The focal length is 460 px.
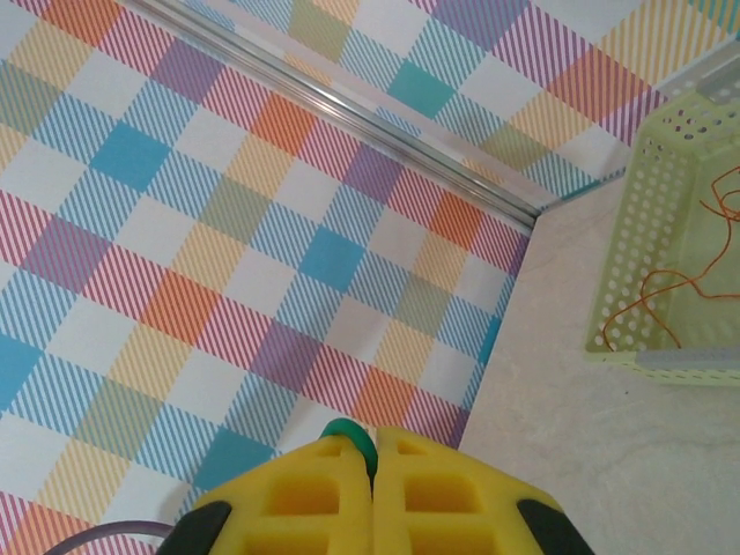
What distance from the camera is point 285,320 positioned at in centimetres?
71.4

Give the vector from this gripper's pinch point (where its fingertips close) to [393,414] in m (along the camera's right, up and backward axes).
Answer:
(0.046, -0.185, -0.645)

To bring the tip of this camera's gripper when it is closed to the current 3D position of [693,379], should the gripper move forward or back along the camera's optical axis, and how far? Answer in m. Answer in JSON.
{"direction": "forward", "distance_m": 0.284}

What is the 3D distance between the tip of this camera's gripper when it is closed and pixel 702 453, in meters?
0.393

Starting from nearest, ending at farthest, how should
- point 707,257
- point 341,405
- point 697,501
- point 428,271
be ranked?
1. point 697,501
2. point 707,257
3. point 341,405
4. point 428,271

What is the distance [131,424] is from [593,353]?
0.593 meters

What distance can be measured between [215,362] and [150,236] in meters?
0.213

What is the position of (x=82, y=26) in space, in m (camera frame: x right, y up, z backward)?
(-0.439, 0.394, -0.701)

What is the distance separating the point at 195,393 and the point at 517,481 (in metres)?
0.665

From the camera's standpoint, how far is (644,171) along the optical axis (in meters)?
0.481

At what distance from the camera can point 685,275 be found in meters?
0.450

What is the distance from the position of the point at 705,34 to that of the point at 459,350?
53.1 centimetres

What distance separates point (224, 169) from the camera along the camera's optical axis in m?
0.727

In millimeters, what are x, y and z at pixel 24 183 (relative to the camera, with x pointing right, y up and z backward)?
(-486, 137, -644)

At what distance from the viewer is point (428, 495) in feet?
0.233

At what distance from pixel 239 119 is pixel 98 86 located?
21.4 cm

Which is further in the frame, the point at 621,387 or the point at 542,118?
the point at 542,118

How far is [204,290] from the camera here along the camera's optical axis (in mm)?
687

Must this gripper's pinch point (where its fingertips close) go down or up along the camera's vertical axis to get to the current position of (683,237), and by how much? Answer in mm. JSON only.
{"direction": "up", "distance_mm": 79}

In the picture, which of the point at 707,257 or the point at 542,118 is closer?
the point at 707,257

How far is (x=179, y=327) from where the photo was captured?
0.668 metres

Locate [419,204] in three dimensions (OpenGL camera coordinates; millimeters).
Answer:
(98, 135, -817)

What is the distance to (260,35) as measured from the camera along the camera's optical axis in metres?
0.728

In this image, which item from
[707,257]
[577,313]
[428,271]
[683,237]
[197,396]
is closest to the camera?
[707,257]

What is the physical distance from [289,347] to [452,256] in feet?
1.085

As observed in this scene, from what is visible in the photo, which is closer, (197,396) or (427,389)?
(197,396)

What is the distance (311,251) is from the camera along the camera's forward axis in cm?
74.4
